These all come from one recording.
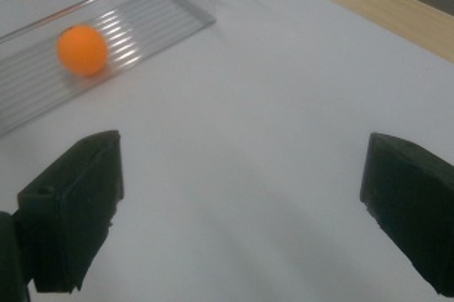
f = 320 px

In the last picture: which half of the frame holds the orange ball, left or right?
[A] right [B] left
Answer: B
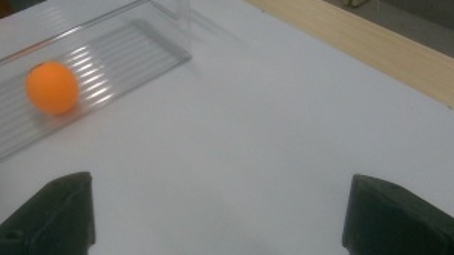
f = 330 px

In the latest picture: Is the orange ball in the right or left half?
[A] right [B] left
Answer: B
